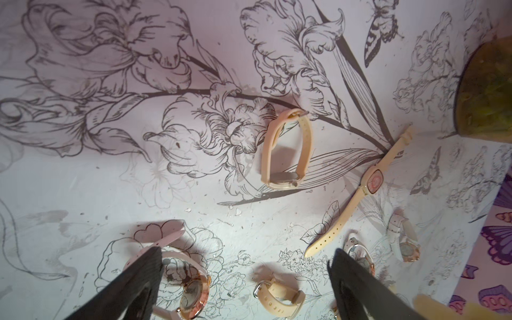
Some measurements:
Suppose the square dial located at column 374, row 179 gets nudged to the right in the picture; would it end up more centred? -> no
Scanning upward from the bottom edge of the image, which of the rose-gold watch located at column 194, row 299 or the square dial located at column 374, row 179 do you hit first? -> the rose-gold watch
Viewed from the camera, which direction does the square dial located at column 374, row 179 move if it trades places with the rose-gold watch located at column 194, row 299: left or right? -> left
If the camera focused exactly on the square dial located at column 374, row 179, would the rose-gold watch located at column 194, row 299 be blurred because it lies in front of the focus or behind the focus? -> in front of the focus
Told to pick the object farther left in the photo, which should the robot choose: the buckled cream watch located at column 286, row 150 or the rose-gold watch located at column 194, row 299? -> the rose-gold watch
